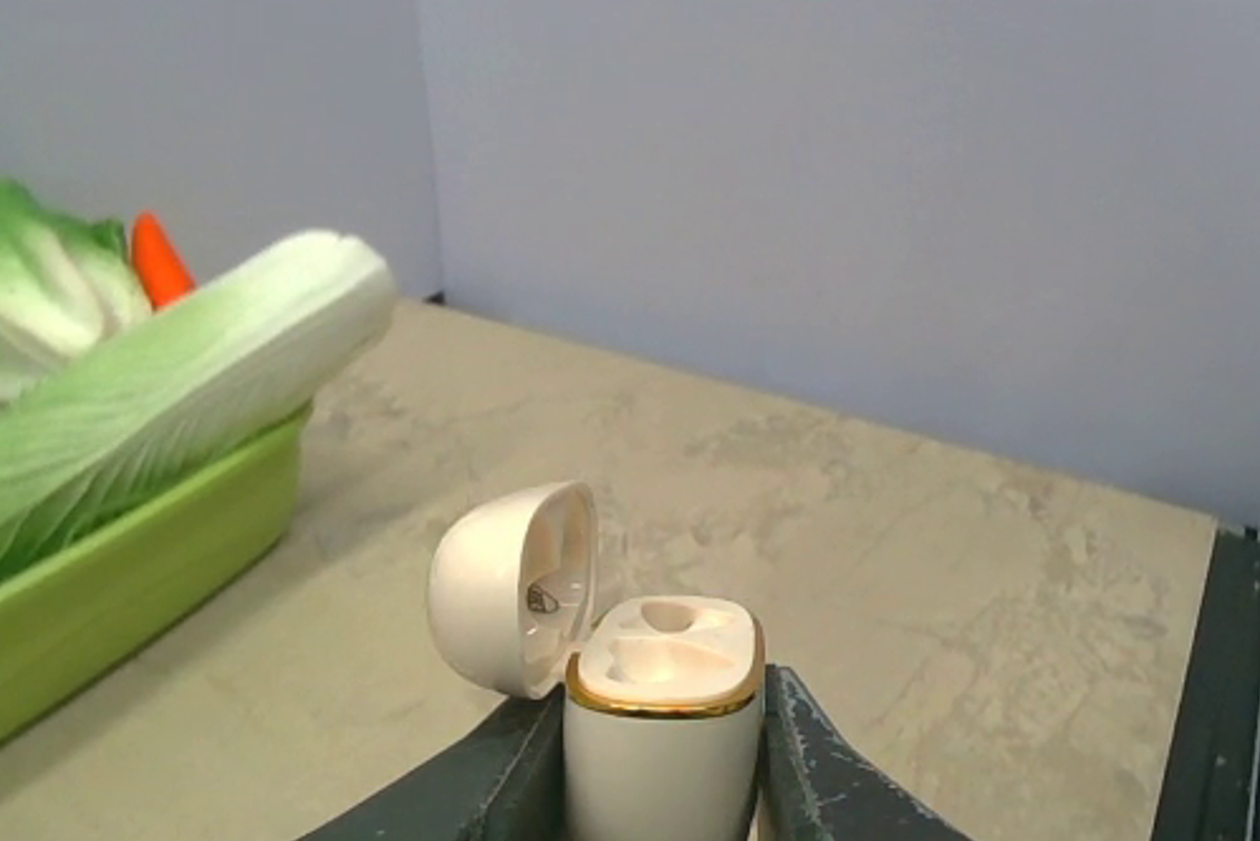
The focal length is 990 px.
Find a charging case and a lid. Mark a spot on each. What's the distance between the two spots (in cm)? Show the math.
Charging case: pixel (662, 678), depth ~ 11.0 cm
Lid: pixel (516, 564), depth ~ 10.5 cm
Offset across the image ~ 2.0 cm
Depth offset = 11.0 - 10.5 = 0.5 cm
Total distance = sqrt(offset across the image**2 + depth offset**2) = sqrt(2.0**2 + 0.5**2) = 2.1 cm
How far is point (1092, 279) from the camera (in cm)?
65.4
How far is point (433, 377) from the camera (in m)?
0.753
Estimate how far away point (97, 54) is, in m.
0.611
